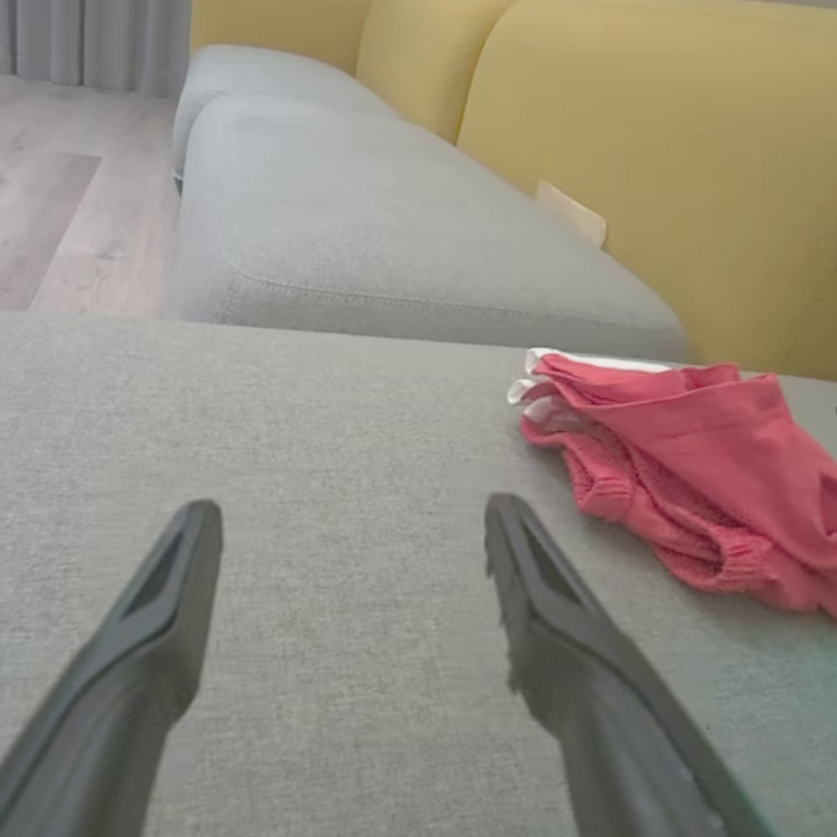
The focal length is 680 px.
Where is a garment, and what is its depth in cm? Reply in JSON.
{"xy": [700, 466], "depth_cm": 28.0}
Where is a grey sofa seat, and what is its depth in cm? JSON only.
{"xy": [353, 232], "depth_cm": 72.2}
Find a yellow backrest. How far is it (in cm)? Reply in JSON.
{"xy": [829, 160], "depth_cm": 66.8}
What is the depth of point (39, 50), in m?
3.210
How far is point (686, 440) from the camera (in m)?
0.283
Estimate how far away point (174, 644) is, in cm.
8.1
